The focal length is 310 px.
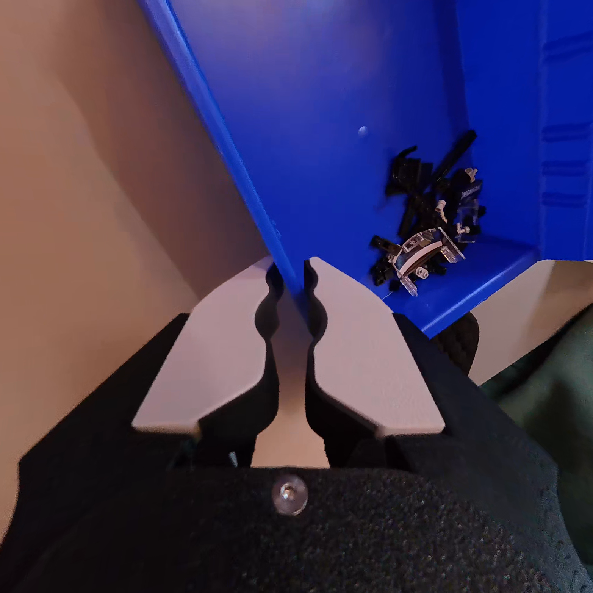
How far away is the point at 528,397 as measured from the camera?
0.397 meters

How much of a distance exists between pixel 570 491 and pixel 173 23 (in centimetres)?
52.8

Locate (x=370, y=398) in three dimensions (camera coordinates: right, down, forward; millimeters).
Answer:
(17, 23, 70)

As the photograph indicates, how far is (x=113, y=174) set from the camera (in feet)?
0.521

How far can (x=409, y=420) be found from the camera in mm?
66

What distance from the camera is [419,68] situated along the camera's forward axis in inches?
7.87

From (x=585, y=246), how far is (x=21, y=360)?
0.373m

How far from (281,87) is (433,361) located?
0.172m

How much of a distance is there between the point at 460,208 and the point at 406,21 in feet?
0.453

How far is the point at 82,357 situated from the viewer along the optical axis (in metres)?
0.189

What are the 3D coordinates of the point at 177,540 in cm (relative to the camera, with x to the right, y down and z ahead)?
(-1.7, 3.5, 4.5)

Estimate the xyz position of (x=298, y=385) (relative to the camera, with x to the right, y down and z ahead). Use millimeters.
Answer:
(2, 77, 269)

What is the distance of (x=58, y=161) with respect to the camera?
0.148m

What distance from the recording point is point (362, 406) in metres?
0.068

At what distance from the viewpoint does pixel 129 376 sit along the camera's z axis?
7.3cm

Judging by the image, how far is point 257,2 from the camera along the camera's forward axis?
0.500 feet

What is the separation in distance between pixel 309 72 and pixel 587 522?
0.515m

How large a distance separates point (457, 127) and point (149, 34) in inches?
8.37
